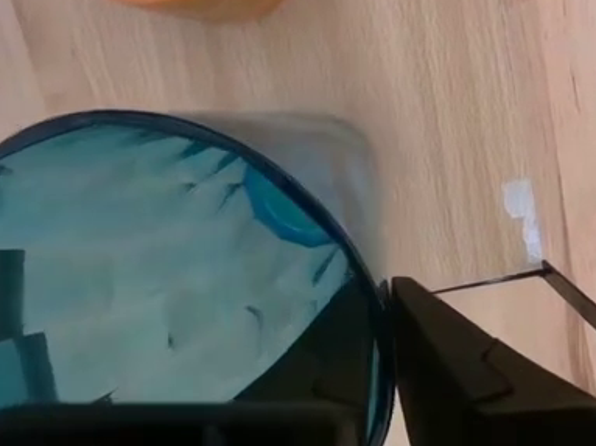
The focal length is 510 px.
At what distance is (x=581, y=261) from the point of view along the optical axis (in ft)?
0.935

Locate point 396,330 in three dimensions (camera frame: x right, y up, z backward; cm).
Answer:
(1.9, -2.1, -9.6)

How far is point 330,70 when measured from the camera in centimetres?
27.4

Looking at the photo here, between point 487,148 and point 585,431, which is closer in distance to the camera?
point 585,431

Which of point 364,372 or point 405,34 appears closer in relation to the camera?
point 364,372

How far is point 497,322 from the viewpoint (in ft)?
0.979

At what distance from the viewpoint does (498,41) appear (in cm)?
25.9

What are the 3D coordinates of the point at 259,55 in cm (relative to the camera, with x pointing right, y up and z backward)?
(-2.1, 9.2, -27.6)

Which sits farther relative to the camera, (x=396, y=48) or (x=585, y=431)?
(x=396, y=48)

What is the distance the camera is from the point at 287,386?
0.203ft

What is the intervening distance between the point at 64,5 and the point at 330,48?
0.147 m

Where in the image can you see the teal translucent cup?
[140, 292]

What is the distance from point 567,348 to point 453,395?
0.278 meters

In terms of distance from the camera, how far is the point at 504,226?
0.282m

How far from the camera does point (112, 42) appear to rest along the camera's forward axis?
0.283 meters

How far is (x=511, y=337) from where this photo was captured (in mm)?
300

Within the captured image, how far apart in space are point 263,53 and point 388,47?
0.223 ft
